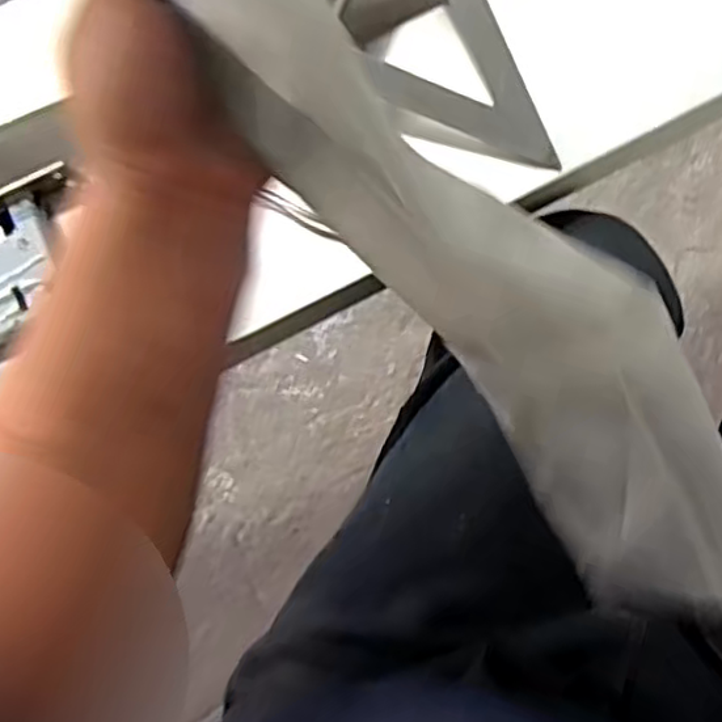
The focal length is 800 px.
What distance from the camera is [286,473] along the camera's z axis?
3.317ft

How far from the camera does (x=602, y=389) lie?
1.016ft

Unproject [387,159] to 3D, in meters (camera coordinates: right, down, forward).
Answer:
(0.011, -0.069, 0.273)

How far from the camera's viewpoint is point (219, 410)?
3.354ft

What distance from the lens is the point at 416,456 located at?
1.646ft

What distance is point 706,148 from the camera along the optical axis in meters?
0.931

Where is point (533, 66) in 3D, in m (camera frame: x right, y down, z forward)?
(0.118, -0.200, 0.515)

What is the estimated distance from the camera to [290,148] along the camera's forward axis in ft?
1.043

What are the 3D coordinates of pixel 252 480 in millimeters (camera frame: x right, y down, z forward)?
(-111, 135, 1022)

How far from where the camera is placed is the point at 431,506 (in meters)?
0.470

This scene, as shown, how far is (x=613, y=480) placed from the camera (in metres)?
0.332

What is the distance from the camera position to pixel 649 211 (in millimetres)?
923
